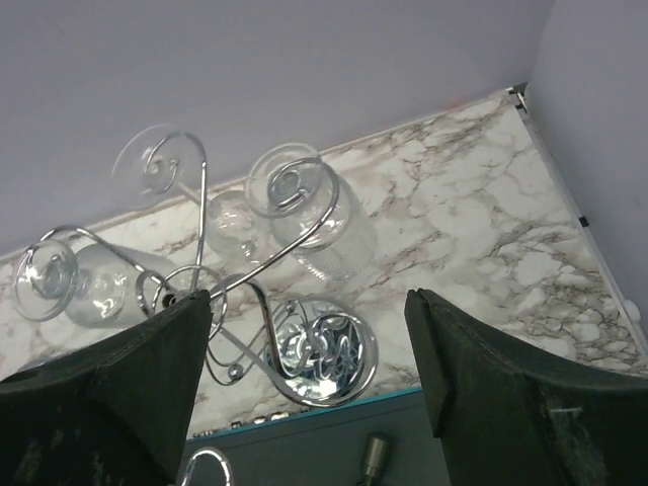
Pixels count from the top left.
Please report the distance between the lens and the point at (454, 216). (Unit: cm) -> 57.0 cm from the camera.
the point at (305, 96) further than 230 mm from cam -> yes
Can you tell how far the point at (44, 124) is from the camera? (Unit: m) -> The depth is 0.498 m.
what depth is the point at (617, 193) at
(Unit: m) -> 0.479 m or so.
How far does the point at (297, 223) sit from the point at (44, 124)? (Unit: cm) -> About 44.2 cm, straight-line.
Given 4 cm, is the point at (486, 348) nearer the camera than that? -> no
